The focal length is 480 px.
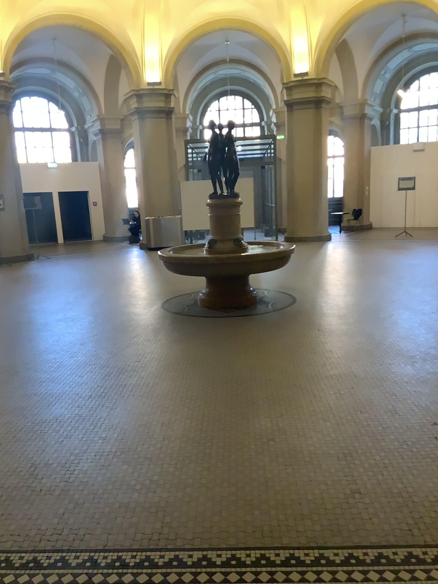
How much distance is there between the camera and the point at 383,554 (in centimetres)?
204

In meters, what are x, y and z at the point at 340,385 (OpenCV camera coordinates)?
(0.96, 0.79, 3.81)

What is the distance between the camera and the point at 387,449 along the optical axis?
2.84 metres

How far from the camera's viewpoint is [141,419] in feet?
11.1

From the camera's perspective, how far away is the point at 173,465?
279 centimetres

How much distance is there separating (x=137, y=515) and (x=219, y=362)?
2203mm

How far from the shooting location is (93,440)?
10.2ft

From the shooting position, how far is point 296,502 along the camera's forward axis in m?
2.41

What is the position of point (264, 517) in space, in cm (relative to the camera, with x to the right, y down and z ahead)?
(22, 110, 230)

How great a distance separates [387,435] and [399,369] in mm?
1198

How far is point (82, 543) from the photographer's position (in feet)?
7.14

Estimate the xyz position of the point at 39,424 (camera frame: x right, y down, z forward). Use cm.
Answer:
(-125, 97, 338)

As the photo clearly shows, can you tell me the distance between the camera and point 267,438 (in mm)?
3057

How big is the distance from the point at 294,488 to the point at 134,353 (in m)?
2.64

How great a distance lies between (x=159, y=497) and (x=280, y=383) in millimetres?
1677

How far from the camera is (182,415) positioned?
3.44 metres
